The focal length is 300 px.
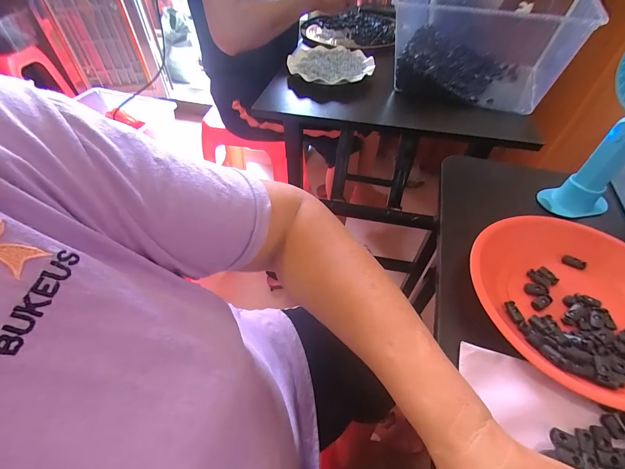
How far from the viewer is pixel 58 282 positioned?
0.451 ft

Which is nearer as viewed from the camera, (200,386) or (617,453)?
(200,386)

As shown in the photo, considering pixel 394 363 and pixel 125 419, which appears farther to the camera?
pixel 394 363

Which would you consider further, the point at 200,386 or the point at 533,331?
the point at 533,331

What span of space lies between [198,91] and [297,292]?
2.373m

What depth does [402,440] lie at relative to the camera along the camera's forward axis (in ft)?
2.601

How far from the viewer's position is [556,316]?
28.8 centimetres

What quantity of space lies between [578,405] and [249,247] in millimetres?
287

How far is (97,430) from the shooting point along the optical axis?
14.3 centimetres

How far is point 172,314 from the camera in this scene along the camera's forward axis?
191mm

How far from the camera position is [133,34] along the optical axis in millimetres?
1685

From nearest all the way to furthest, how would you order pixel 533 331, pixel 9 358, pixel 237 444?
pixel 9 358 → pixel 237 444 → pixel 533 331

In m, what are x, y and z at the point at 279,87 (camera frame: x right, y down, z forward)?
(-0.068, -0.300, 0.617)

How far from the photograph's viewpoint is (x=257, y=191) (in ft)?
0.833

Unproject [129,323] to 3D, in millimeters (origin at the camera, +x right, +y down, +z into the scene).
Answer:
(-98, 48, 162)

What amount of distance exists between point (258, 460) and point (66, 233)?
0.666 ft

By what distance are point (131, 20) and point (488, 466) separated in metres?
2.223

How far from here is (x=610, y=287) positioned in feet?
1.014

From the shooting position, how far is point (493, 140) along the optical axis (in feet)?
1.668

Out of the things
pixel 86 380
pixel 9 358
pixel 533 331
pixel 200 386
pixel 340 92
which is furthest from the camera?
pixel 340 92

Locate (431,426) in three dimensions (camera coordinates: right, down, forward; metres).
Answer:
(0.073, 0.118, 0.186)

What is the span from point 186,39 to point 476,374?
2753mm

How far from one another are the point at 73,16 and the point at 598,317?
2347 mm
